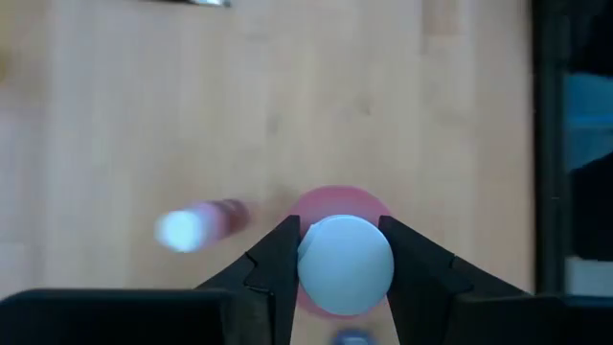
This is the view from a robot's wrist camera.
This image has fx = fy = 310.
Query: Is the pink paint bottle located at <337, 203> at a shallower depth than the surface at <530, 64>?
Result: yep
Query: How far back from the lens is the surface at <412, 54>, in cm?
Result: 28.9 cm
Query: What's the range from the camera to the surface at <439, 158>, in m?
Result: 0.283 m
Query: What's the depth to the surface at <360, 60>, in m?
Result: 0.293 m
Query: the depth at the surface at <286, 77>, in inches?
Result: 11.8 in
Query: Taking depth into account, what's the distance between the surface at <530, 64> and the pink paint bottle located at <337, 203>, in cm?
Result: 27.9 cm
